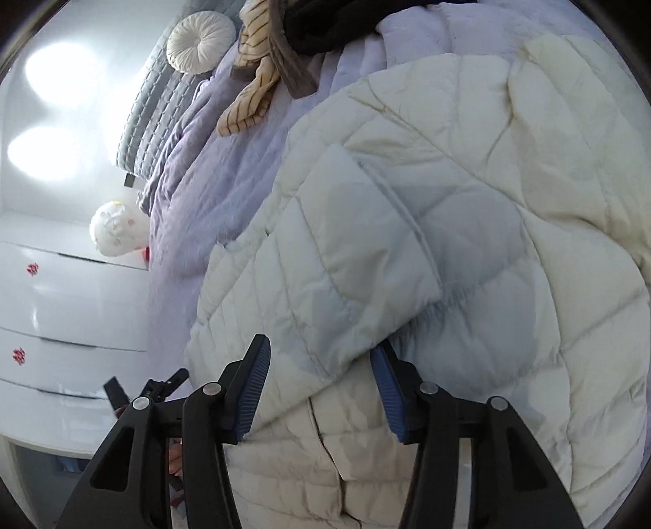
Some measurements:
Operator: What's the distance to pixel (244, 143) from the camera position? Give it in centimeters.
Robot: about 40.8 cm
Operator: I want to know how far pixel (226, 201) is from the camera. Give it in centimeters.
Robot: about 40.5 cm
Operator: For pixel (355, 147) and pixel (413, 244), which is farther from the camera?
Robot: pixel (355, 147)
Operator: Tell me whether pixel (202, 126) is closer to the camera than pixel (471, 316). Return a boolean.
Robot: false
